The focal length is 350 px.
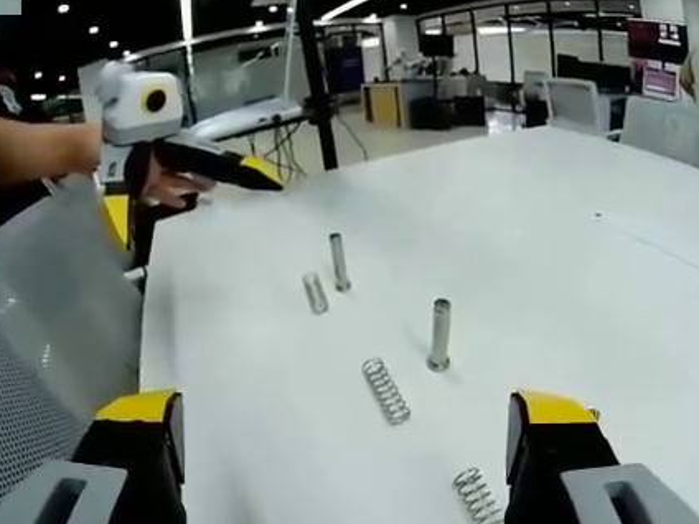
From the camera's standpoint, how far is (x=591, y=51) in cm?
390.1

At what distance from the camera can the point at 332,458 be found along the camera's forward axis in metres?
0.188

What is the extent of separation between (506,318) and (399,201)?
298mm

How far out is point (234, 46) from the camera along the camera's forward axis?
483.0 centimetres

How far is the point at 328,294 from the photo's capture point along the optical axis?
0.344 m

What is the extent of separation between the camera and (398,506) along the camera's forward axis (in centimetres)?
15.5

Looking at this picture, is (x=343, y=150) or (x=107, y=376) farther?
(x=343, y=150)

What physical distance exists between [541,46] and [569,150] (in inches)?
223.56

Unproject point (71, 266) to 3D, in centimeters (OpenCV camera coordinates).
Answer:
(-29.1, 0.8, 28.3)

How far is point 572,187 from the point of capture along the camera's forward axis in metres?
0.512

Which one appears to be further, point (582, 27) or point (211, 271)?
point (582, 27)

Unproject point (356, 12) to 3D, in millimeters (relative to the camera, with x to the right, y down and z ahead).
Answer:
(183, -4417, 5063)

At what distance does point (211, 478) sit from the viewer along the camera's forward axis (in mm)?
177

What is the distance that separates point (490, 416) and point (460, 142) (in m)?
0.787

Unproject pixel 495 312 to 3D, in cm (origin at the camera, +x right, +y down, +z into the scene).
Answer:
(12.7, 4.4, 28.4)

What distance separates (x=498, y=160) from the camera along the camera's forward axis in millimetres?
683

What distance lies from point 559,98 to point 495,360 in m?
2.613

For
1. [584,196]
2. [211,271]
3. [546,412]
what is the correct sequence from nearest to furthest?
[546,412], [211,271], [584,196]

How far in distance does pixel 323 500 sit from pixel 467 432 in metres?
0.095

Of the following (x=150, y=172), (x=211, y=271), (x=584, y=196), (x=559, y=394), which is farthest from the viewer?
(x=584, y=196)

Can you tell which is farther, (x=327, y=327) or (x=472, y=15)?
(x=472, y=15)

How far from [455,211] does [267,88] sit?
5.549 metres

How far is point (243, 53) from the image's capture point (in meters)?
4.898
